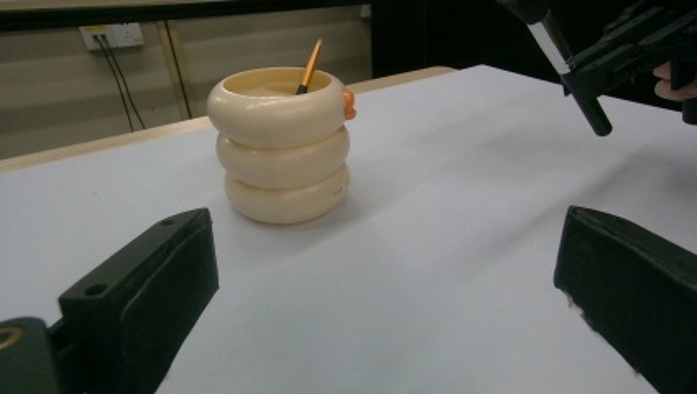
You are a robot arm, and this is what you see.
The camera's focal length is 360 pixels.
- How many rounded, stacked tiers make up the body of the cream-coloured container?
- The body of the container is made up of three rounded tiers.
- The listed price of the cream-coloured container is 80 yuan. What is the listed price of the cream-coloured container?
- The listed price of the container is 80 yuan.
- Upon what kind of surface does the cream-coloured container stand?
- The container stands on a flat, white tabletop.
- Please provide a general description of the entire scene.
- A glossy cream-coloured container with a slender orange and black item protruding from it stands on a white tabletop. Two dark gripper jaws frame the foreground, while another black mechanical gripper at the upper right holds a black stick-like object with a silvery section. A beige wall with a white electrical outlet and dark cables is visible in the background.
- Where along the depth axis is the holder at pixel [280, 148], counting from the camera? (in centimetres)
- 24.1 centimetres
